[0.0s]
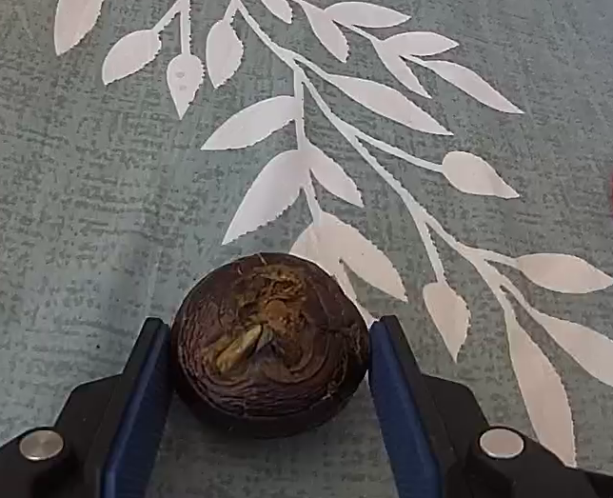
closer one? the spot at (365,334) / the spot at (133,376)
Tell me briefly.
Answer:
I'd say the spot at (133,376).
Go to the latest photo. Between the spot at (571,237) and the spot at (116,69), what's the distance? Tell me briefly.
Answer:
Estimated: 163 mm.
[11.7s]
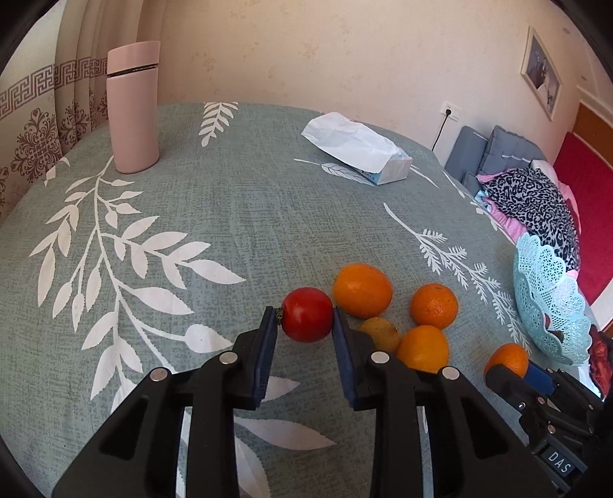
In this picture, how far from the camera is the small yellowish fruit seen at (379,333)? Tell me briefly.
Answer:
Somewhere near 131 mm.
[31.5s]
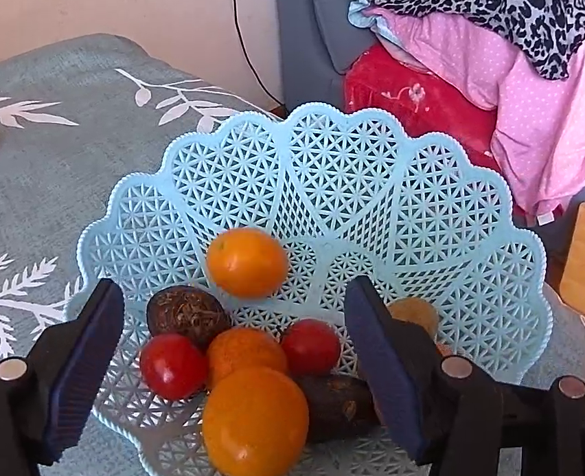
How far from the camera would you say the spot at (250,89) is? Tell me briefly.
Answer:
Depth: 1538 mm.
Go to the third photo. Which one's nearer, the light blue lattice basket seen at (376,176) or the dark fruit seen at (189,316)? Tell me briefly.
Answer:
The dark fruit is the nearer one.
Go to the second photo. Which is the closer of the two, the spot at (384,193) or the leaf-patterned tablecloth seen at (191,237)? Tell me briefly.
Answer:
The leaf-patterned tablecloth seen at (191,237) is nearer the lens.
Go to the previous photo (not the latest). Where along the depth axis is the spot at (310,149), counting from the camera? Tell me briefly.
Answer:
Somewhere near 336 mm.
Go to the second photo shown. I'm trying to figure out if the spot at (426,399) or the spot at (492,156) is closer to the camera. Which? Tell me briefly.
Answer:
The spot at (426,399) is the nearer one.
